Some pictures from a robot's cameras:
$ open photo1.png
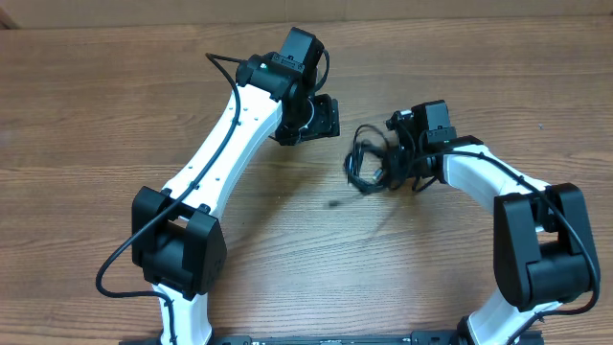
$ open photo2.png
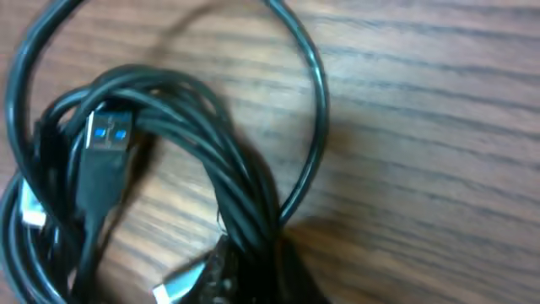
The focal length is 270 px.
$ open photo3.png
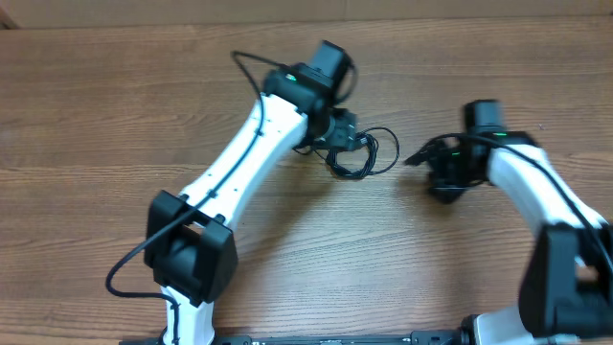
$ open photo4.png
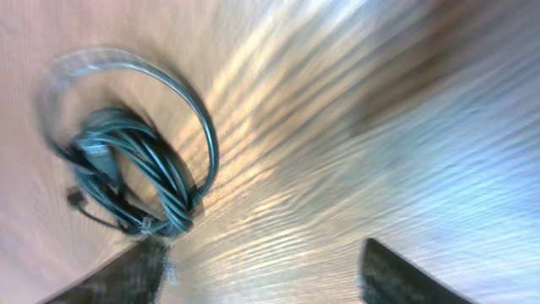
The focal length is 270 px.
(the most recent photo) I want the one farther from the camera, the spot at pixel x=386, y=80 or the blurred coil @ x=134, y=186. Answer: The blurred coil @ x=134, y=186
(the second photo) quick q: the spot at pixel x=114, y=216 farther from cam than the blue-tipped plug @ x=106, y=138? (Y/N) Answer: Y
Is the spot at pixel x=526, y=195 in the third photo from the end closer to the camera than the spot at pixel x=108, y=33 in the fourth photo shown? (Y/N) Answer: Y
